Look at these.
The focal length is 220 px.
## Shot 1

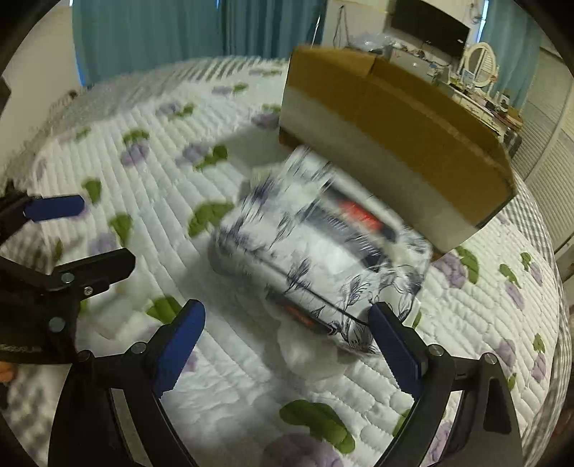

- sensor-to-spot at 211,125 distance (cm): 24.5
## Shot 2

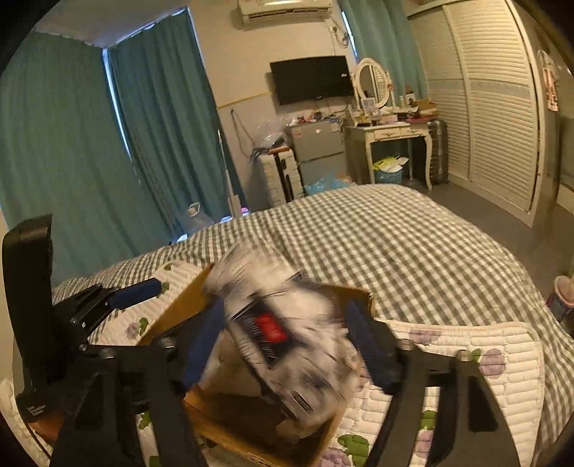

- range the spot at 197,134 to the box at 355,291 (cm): 209.8
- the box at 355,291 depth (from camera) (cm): 21.5
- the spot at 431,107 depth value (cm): 149.6
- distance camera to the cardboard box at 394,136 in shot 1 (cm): 12.9
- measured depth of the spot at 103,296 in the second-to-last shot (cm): 13.2
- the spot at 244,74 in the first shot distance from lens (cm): 33.7
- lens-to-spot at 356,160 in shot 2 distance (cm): 187.9
